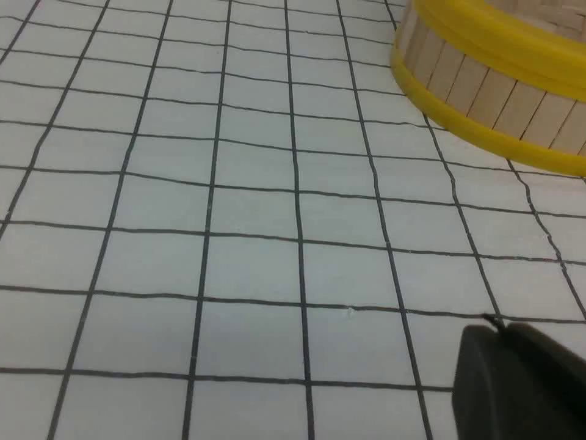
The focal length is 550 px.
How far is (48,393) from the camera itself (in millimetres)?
214

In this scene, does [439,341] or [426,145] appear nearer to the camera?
[439,341]

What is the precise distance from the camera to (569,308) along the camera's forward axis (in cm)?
29.0

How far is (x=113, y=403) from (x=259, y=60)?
0.280 metres

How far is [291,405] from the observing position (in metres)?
0.227

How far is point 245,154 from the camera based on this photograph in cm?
33.5

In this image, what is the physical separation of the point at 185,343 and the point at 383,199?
5.83 inches

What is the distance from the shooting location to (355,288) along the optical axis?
275 millimetres

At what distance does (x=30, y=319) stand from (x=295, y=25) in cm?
32.6

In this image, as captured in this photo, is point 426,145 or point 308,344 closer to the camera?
point 308,344

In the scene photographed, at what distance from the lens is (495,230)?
1.059 feet

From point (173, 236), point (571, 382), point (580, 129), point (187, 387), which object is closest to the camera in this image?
point (571, 382)

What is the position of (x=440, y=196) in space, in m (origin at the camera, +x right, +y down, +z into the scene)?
(0.089, -0.014, 0.336)

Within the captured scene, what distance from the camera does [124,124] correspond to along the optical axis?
0.336 m

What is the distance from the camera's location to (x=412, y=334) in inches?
10.30

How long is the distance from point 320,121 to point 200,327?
0.181m

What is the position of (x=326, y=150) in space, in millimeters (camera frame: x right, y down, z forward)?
(21, -44, 350)

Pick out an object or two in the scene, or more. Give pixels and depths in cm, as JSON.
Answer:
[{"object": "basket", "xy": [505, 103], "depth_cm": 35.7}, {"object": "cloth", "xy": [132, 244], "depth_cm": 27.2}]
